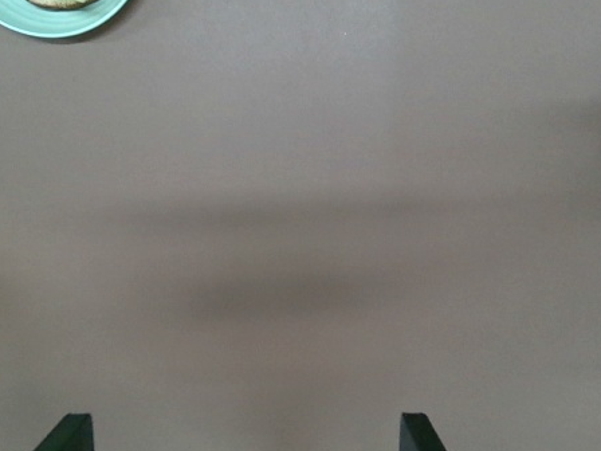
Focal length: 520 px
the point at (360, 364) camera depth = 60.1 centimetres
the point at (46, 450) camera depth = 12.4 centimetres
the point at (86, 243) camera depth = 55.7 centimetres
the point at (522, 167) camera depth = 55.1 centimetres
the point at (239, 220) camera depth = 55.5 centimetres
